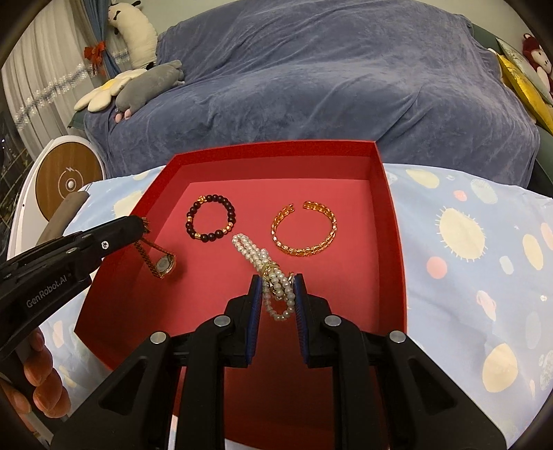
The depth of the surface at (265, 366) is 4.9 inches.
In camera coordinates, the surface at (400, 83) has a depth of 19.0 inches.
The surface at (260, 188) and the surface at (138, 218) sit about 5.5 inches from each other.
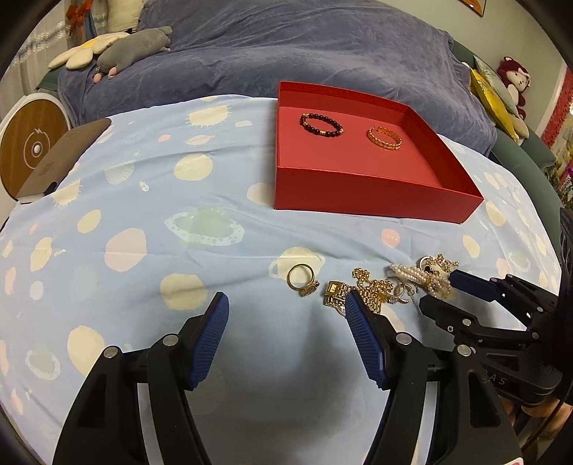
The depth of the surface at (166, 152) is 9.1 inches.
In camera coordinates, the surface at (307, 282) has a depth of 6.4 inches.
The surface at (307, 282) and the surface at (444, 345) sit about 5.4 inches from each other.
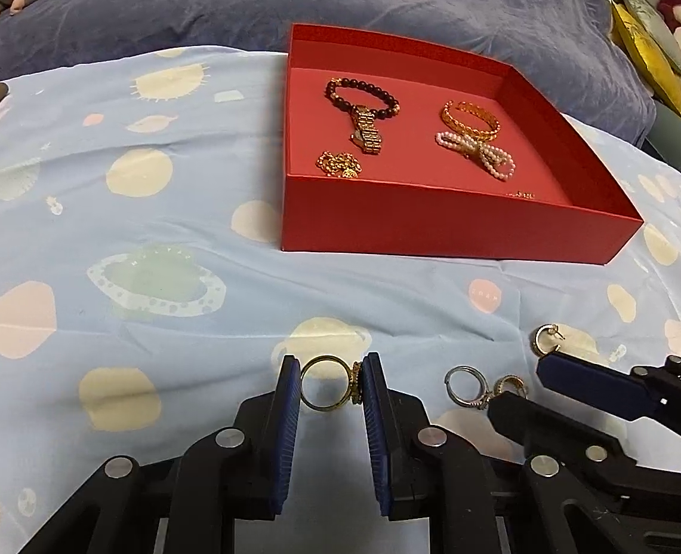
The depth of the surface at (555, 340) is 7.1 inches.
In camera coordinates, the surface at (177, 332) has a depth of 5.7 inches.
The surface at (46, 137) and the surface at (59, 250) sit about 5.3 inches from each other.
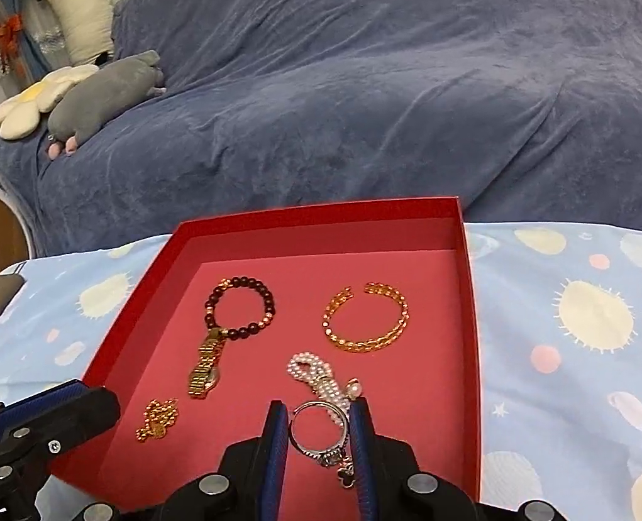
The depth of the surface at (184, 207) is 34.7 inches.
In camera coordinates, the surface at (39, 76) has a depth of 48.0 inches.
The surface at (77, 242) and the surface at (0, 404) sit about 42.5 inches from each other.
